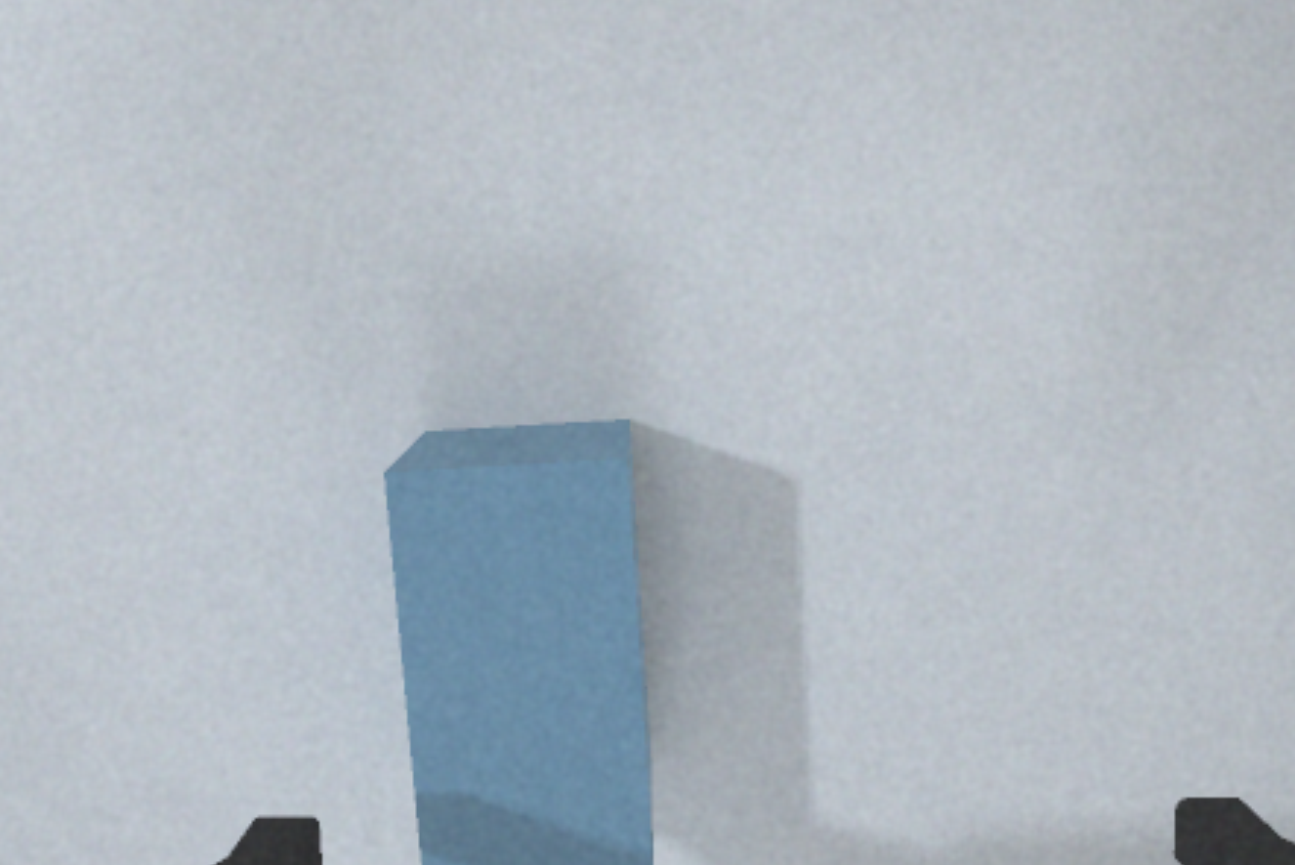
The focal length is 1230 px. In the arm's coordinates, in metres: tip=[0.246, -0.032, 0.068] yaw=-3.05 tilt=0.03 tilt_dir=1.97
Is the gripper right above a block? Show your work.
Block: at (522, 649)
Spot straight below the gripper: (721, 682)
Gap right in the picture ≈ -0.030 m
Gap up in the picture ≈ 0.019 m
Picture right, in the arm's axes = (cos(yaw), sin(yaw)) = (cos(-3.05), sin(-3.05)) = (-0.996, -0.091)
Picture up, in the arm's axes = (-sin(yaw), cos(yaw)) = (0.091, -0.996)
Move = gap right × picture right + gap up × picture up = -0.030 × (-0.996, -0.091) + 0.019 × (0.091, -0.996) = (0.032, -0.016) m
New position = tip + move = (0.246, -0.032) + (0.032, -0.016) = (0.278, -0.048) m
Length of the move = √(0.032² + (-0.016)²) = 0.036 m
Lined up (within 0.02 m)? 0.036 ≥ 0.02, so no
